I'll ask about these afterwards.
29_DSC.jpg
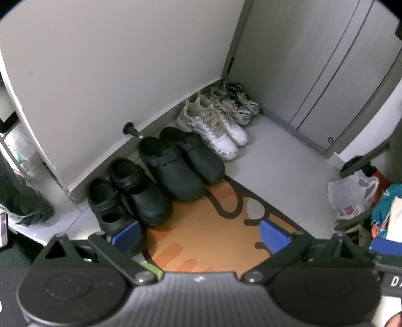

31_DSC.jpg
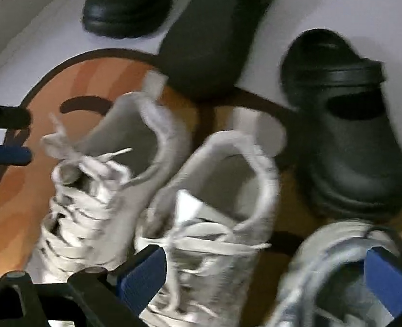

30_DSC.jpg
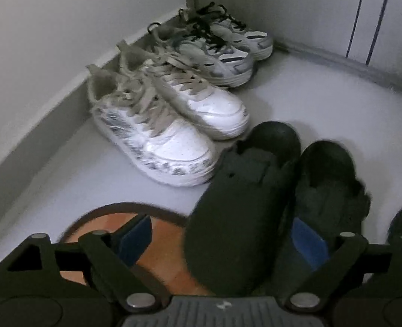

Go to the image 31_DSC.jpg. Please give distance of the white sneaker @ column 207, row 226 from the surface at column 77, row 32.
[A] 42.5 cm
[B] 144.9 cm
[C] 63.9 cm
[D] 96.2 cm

[A]

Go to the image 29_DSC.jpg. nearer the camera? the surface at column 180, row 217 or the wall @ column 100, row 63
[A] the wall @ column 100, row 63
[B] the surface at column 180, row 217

[A]

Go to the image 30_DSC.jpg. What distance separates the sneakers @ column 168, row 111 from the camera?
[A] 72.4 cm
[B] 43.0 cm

[B]

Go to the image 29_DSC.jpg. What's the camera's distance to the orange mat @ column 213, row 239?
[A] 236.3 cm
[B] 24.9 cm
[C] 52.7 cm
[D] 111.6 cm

[C]

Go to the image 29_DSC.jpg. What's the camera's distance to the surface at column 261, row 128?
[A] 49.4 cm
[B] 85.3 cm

[B]

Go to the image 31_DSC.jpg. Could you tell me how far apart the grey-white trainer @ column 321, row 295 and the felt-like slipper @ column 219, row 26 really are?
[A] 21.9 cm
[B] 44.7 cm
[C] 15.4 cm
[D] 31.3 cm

[D]

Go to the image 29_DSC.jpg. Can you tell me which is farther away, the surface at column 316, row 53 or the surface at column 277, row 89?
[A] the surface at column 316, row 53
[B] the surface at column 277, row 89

[B]

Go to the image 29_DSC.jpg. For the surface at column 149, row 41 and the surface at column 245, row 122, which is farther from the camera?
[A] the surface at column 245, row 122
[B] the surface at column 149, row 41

[A]

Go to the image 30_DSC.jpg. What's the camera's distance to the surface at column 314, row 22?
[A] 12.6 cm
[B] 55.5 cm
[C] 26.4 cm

[B]

